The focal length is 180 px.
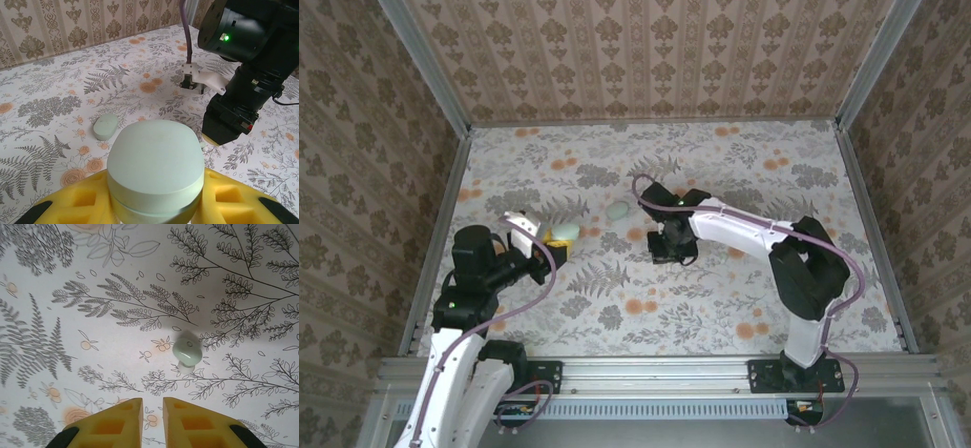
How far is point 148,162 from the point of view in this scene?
0.217 ft

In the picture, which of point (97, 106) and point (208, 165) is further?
point (97, 106)

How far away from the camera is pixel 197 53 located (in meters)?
0.670

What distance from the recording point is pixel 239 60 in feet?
0.702

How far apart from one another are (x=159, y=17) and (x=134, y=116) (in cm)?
57.7

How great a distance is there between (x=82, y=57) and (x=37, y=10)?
0.520 feet

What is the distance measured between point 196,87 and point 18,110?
0.377m

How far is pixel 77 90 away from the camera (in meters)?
0.461

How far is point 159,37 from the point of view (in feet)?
2.381

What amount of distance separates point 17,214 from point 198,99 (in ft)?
1.429

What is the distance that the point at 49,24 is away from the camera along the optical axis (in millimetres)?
523

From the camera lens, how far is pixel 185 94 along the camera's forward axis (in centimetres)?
50.0

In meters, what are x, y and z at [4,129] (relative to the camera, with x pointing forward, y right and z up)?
(0.357, -0.291, -0.035)

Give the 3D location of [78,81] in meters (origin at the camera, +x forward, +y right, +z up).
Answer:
(0.483, -0.193, 0.081)

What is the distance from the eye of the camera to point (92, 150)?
1.145ft

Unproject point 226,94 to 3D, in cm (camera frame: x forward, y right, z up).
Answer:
(26.3, 10.9, 2.5)

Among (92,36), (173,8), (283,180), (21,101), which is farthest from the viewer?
(173,8)

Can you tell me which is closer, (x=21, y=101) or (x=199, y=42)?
(x=199, y=42)

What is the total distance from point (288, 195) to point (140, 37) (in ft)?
2.138

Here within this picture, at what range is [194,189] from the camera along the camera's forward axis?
0.062m

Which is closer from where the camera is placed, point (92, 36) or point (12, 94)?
point (12, 94)

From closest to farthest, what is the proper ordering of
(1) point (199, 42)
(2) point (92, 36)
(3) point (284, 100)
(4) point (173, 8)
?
1. (1) point (199, 42)
2. (3) point (284, 100)
3. (2) point (92, 36)
4. (4) point (173, 8)

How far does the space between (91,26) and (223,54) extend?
54.4 cm
